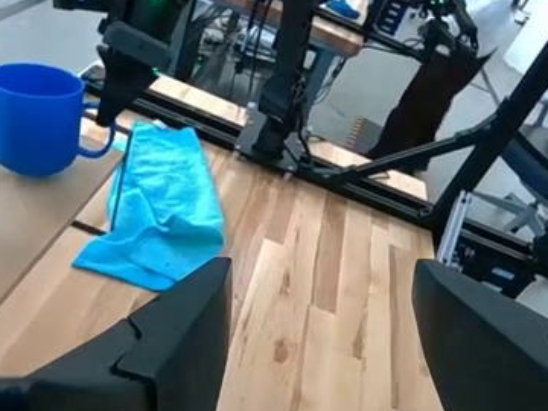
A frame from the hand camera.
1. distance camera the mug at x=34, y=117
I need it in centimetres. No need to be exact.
46
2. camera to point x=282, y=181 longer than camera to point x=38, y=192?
Yes
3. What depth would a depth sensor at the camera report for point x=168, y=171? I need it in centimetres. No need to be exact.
83
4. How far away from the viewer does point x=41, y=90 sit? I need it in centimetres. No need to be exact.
50
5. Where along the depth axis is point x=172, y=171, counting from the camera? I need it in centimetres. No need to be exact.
84
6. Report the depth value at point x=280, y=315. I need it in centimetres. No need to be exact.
69
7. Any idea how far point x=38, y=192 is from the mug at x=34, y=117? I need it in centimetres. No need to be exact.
8
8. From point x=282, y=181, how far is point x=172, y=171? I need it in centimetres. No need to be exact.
21
